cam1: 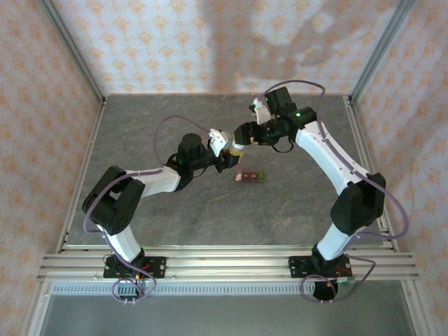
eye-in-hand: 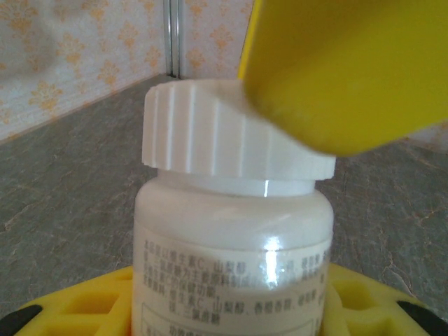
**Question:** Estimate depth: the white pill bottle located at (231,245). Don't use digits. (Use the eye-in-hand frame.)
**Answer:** Fifty millimetres

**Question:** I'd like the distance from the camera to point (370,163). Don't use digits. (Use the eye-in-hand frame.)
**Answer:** Four hundred forty-four millimetres

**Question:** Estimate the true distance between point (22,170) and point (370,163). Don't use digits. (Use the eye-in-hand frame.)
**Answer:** Five hundred fourteen millimetres

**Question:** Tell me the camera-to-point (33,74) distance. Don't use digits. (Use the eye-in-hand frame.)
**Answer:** Four hundred thirty-four millimetres

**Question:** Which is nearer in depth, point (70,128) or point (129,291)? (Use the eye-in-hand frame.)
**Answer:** Point (129,291)

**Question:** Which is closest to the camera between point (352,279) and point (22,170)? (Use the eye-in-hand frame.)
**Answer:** Point (352,279)

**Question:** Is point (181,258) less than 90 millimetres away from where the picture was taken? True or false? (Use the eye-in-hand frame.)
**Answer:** True

